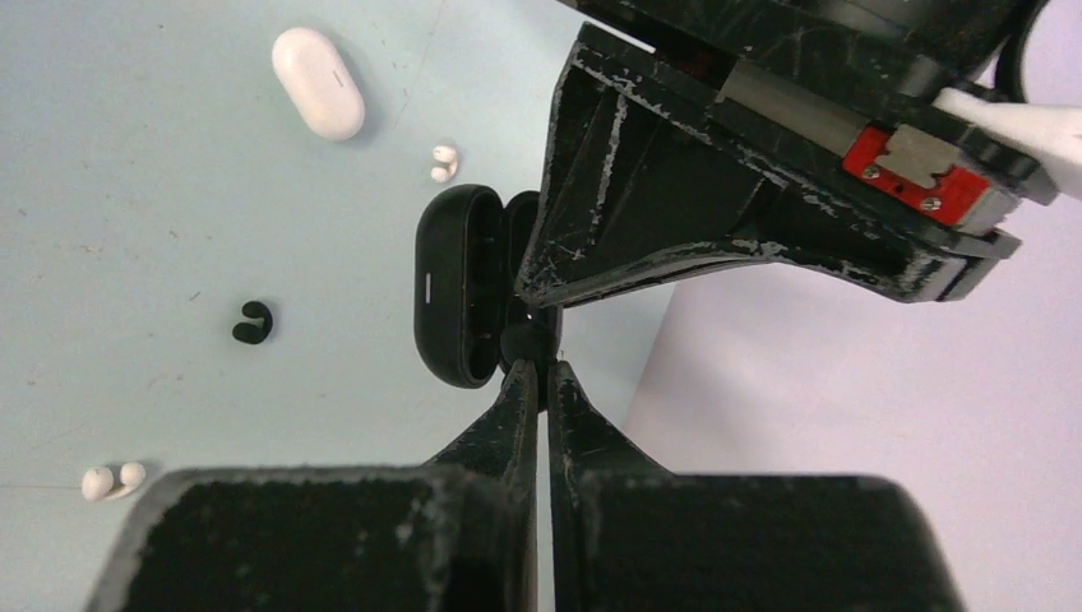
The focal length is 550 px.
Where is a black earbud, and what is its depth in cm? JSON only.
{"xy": [249, 332], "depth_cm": 34.2}
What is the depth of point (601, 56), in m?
0.13
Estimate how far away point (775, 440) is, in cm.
53.5
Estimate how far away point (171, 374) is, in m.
0.32
